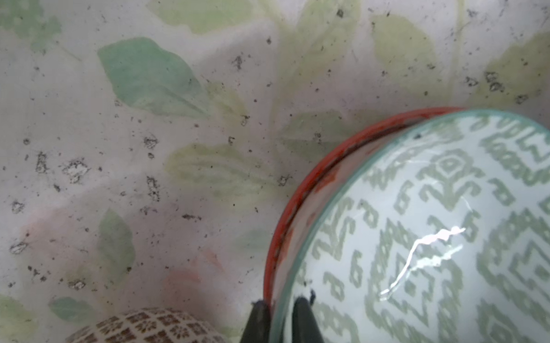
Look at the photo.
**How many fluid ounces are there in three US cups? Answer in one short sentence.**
Three US cups hold 24 US fluid ounces.

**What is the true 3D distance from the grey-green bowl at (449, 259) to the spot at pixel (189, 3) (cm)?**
15.3 centimetres

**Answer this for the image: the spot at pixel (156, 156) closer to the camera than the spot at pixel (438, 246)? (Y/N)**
N

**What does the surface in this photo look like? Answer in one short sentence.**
It is a pale, worn surface with faded green leaf patterns and dark specks.

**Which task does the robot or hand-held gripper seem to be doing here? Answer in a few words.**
Handling stacked dishes

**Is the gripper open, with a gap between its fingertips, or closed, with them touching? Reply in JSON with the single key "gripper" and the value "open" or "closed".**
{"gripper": "open"}

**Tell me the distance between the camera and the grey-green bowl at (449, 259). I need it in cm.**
13.0 centimetres

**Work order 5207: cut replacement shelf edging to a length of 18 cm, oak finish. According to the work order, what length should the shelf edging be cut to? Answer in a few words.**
18 cm

